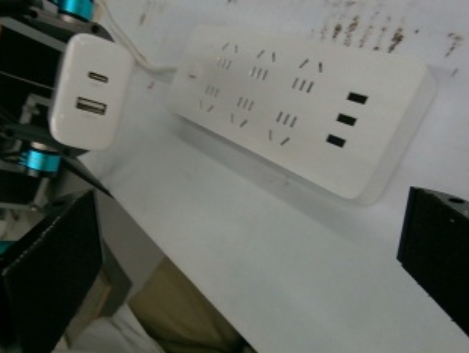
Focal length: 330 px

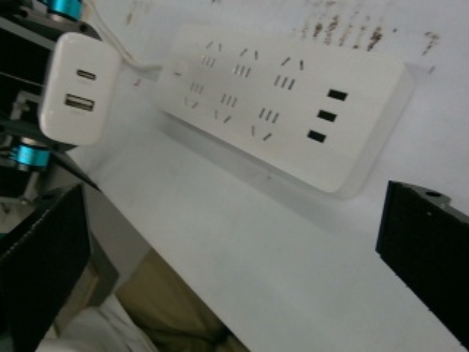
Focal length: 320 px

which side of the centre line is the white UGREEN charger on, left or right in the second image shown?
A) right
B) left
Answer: B
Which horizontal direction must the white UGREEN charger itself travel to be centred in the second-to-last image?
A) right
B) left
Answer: A
